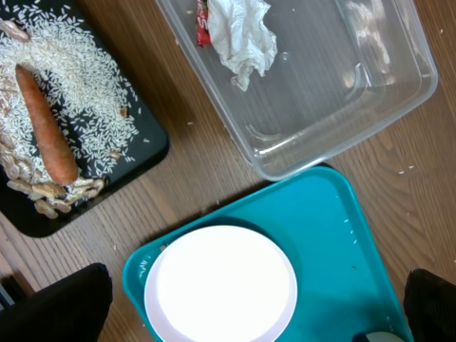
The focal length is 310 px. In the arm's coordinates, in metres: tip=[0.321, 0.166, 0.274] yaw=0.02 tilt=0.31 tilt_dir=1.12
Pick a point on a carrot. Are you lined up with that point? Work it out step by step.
Carrot: pixel (56, 153)
Going straight down, the gripper lands at: (223, 158)
Offset right in the image ≈ -0.174 m
Offset up in the image ≈ 0.010 m
Image right, in the arm's axes = (cos(yaw), sin(yaw)) = (cos(0.02), sin(0.02)) = (1.000, 0.020)
Image up, in the arm's axes = (-sin(yaw), cos(yaw)) = (-0.020, 1.000)
Move = offset right × image right + offset up × image up = -0.174 × (1.000, 0.020) + 0.010 × (-0.020, 1.000) = (-0.174, 0.007) m
New position = tip + move = (0.321, 0.166) + (-0.174, 0.007) = (0.147, 0.173) m
Distance to move = √((-0.174)² + 0.007²) = 0.174 m
Lined up (within 0.02 m)? 0.174 ≥ 0.02, so no
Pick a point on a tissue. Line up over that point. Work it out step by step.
Tissue: pixel (242, 38)
Going straight down, the gripper lands at: (223, 158)
Offset right in the image ≈ 0.016 m
Offset up in the image ≈ 0.125 m
Image right, in the arm's axes = (cos(yaw), sin(yaw)) = (cos(0.02), sin(0.02)) = (1.000, 0.020)
Image up, in the arm's axes = (-sin(yaw), cos(yaw)) = (-0.020, 1.000)
Move = offset right × image right + offset up × image up = 0.016 × (1.000, 0.020) + 0.125 × (-0.020, 1.000) = (0.013, 0.125) m
New position = tip + move = (0.321, 0.166) + (0.013, 0.125) = (0.334, 0.291) m
Distance to move = √(0.013² + 0.125²) = 0.126 m
Lined up already (within 0.02 m)? 0.126 ≥ 0.02, so no
